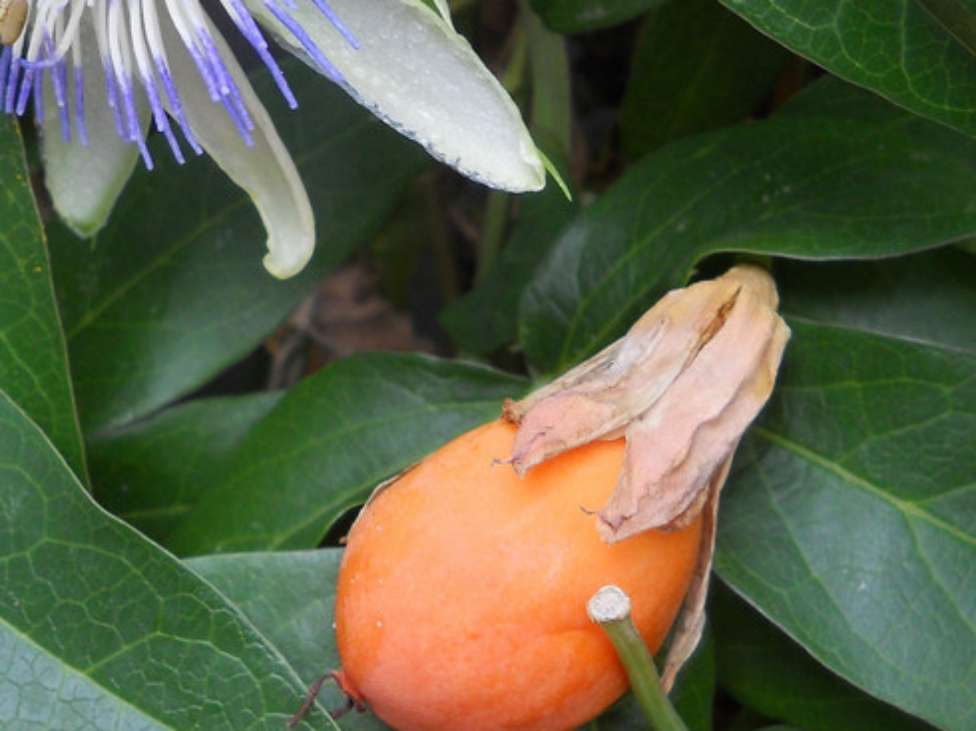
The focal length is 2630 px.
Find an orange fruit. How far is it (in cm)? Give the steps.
Position in the image: (498, 594)
Edge pixels: (343, 666), (698, 518)
Apparent size = sqrt((698 - 343)^2 + (666 - 518)^2) = 385 px
Physical size ≈ 3.1 cm
Distance from the camera = focal length * physical size / apparent size = 2630 * 3.1 / 385 = 21.2 cm
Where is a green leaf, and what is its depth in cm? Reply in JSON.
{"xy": [767, 210], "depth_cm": 23.7}
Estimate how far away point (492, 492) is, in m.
0.22
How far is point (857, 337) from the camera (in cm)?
23.0
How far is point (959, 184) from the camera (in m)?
0.23
